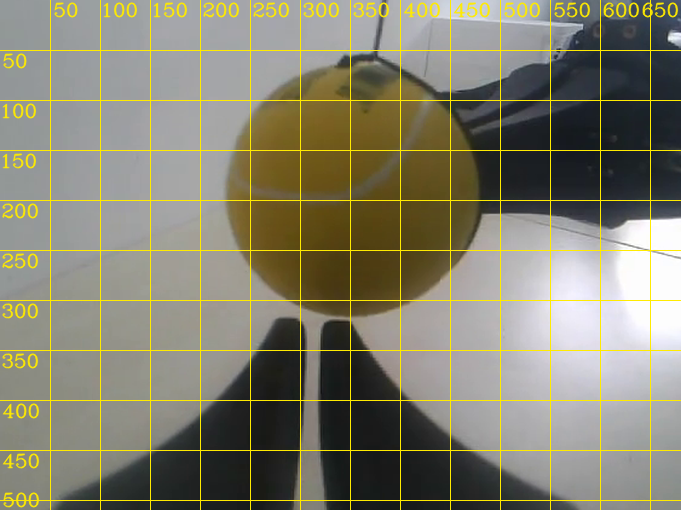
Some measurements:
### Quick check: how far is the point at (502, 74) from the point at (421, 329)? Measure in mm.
About 760 millimeters.

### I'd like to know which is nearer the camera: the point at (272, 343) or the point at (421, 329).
The point at (272, 343).

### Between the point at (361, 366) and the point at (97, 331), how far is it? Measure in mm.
About 451 millimeters.

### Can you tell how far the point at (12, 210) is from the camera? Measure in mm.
About 502 millimeters.

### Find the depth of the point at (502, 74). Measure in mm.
About 1130 millimeters.

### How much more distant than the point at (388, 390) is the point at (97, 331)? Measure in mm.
About 407 millimeters.

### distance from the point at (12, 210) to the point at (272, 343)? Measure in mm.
About 485 millimeters.

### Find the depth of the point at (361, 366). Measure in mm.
About 97 millimeters.

